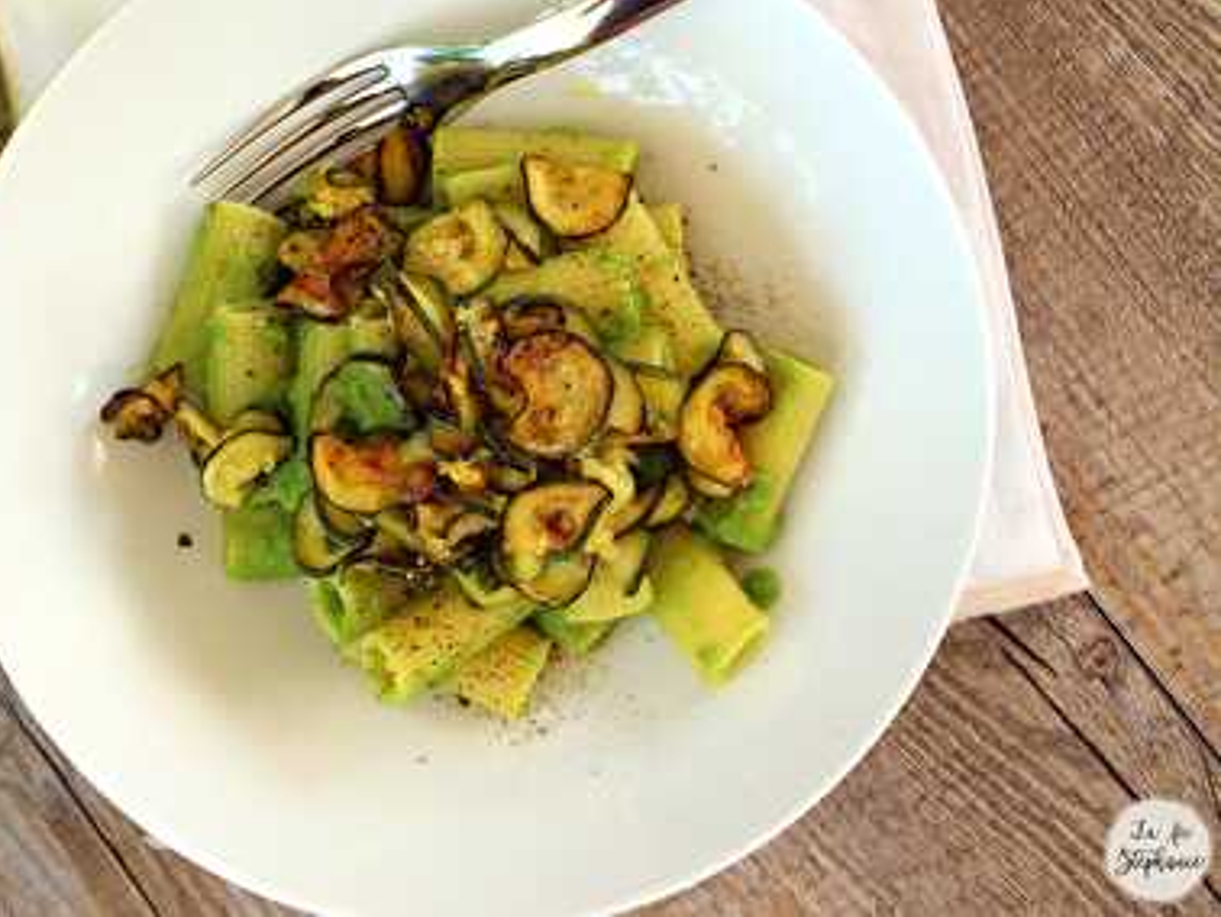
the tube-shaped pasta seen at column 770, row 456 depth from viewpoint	65 cm.
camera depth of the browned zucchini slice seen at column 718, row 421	64 cm.
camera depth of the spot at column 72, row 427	66 cm.
